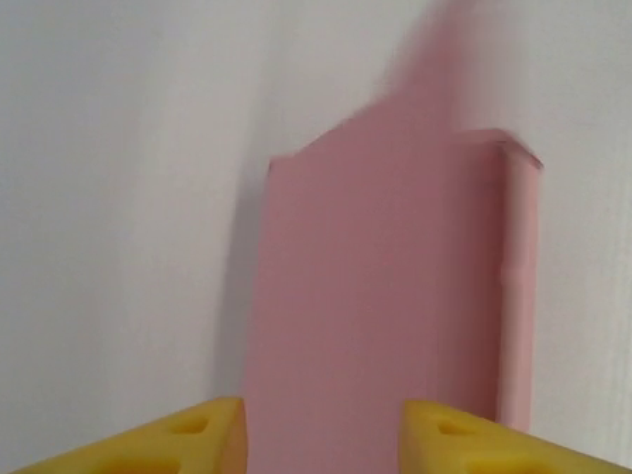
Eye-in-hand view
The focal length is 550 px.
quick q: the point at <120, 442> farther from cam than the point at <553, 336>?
Nope
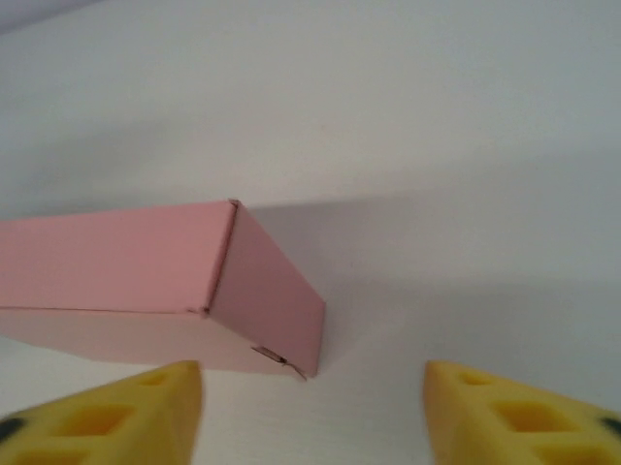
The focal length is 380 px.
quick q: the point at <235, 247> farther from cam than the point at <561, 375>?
Nope
